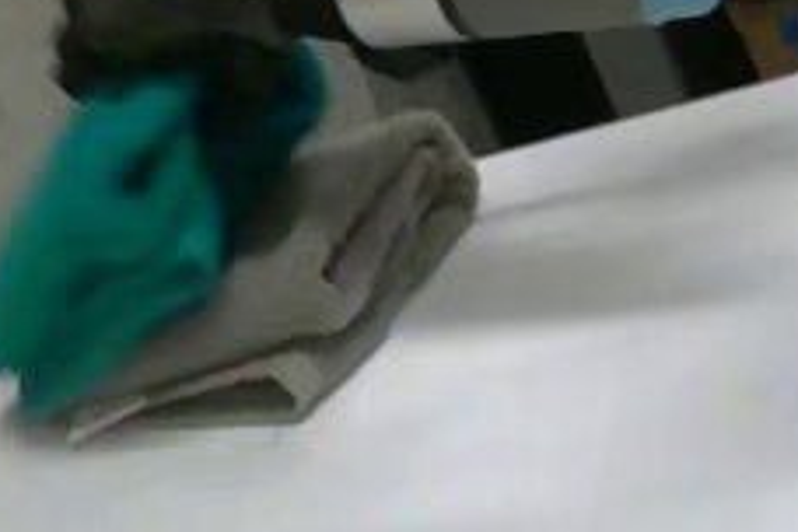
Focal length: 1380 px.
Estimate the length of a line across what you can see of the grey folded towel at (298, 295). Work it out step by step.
Physical size ≈ 19.8 cm
Edges: (182, 421), (452, 131)
Size in pixels = √((452 − 182)² + (421 − 131)²) = 396 px
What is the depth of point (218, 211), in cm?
60.9
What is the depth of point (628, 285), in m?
0.579
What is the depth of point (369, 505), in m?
0.521
